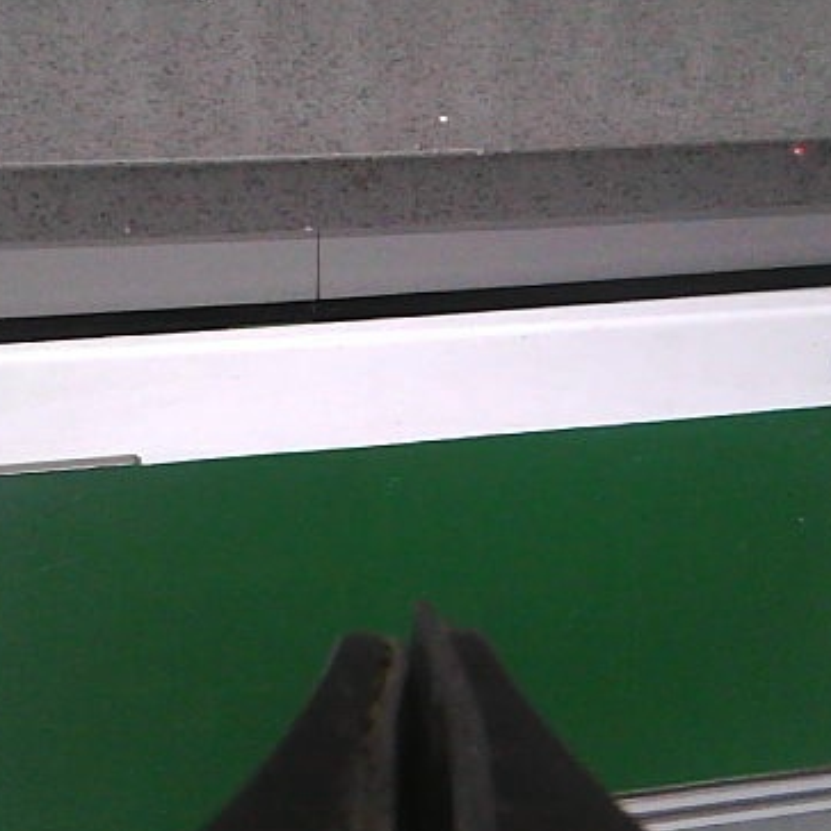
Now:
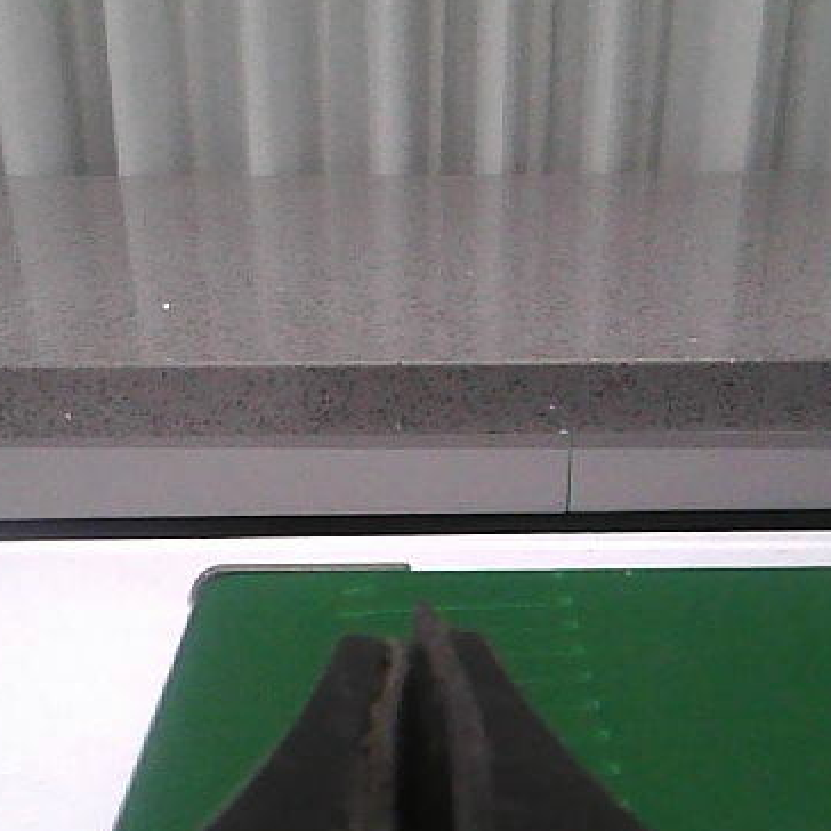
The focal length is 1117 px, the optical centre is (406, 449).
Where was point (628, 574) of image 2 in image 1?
[363, 450]
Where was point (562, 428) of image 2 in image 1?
[307, 224]
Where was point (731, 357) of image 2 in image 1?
[480, 146]
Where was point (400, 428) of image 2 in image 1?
[129, 230]
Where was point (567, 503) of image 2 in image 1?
[316, 293]
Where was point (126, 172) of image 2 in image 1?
out of view
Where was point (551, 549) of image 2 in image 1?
[300, 347]
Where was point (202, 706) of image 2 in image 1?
out of view
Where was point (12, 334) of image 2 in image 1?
out of view
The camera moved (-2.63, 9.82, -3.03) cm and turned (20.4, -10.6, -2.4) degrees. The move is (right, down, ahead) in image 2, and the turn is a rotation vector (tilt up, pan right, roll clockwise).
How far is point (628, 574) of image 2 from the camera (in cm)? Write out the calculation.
In image 1: (363, 450)
Lens distortion: small
Without the rotation = (363, 450) rotated by (-20.4, 10.6, 2.4) degrees = (568, 871)
Shift in y = 871 - 574 = 297 px
Pixels from centre = 871 - 449 = 422 px
Depth = (focal length * move down - pixels from centre * move ahead) / shift = (1117 * 9.82 - 422 * (-3.03)) / 297 = (10968.94 - (-1278.66)) / 297 = 12247.6 / 297 = 41.2 cm
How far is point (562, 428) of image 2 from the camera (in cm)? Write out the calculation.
In image 1: (307, 224)
Lens distortion: small
Without the rotation = (307, 224) rotated by (-20.4, 10.6, 2.4) degrees = (517, 628)
Shift in y = 628 - 428 = 200 px
Pixels from centre = 628 - 449 = 179 px
Depth = (focal length * move down - pixels from centre * move ahead) / shift = (1117 * 9.82 - 179 * (-3.03)) / 200 = (10968.94 - (-542.37)) / 200 = 11511.31 / 200 = 57.6 cm
